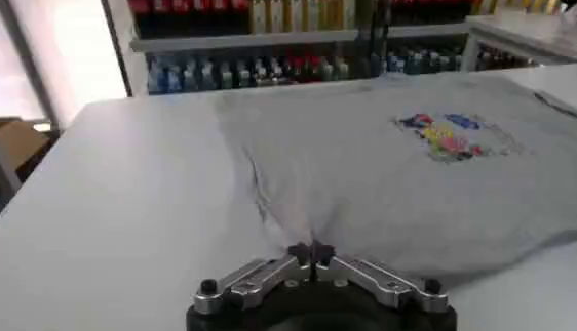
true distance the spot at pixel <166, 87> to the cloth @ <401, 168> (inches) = 46.7
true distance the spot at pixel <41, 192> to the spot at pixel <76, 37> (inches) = 68.2
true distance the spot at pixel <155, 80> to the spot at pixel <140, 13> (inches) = 10.3
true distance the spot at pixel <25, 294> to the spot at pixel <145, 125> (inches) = 12.2
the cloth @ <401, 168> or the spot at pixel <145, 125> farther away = spot at pixel <145, 125>
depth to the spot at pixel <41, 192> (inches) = 15.7
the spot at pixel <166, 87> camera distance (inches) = 54.3
